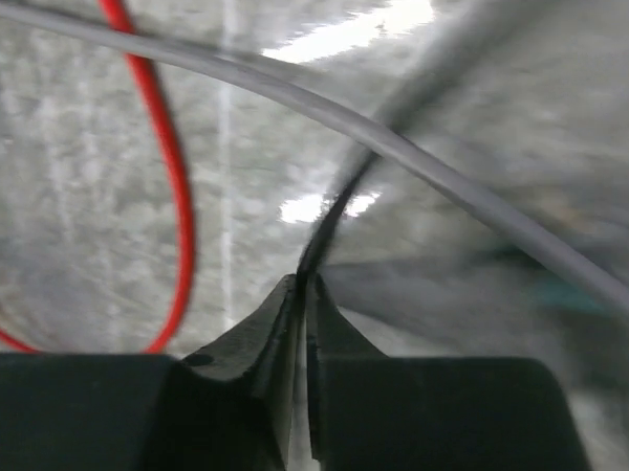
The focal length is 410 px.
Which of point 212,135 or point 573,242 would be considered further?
point 212,135

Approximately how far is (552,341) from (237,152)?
113 millimetres

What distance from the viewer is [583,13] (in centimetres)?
8.5

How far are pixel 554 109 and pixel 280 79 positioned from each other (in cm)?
7.3

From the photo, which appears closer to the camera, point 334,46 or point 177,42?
point 334,46

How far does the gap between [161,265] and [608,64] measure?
0.552ft

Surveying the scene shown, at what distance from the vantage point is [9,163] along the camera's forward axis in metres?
0.20

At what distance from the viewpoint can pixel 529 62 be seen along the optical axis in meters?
0.09

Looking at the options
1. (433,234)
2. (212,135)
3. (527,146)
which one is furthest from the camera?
(212,135)

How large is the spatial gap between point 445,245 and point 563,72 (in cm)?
5.2

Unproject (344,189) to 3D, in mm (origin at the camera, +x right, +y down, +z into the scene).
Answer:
(9, -14, 127)

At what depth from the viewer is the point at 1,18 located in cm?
16.4

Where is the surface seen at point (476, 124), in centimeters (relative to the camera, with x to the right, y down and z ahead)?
(4.1, -2.8, 10.3)

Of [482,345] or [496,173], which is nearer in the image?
[496,173]

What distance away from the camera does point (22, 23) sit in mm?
160

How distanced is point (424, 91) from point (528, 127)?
0.03 m

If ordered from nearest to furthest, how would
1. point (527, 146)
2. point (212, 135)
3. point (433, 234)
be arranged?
point (527, 146), point (433, 234), point (212, 135)

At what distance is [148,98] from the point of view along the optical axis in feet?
0.47

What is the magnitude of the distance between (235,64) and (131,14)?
0.04 m

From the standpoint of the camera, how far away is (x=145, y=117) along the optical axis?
0.496 ft

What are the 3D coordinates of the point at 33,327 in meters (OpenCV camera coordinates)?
(-0.184, 0.060, 0.269)

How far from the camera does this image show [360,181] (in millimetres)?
123

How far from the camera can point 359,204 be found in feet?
0.41
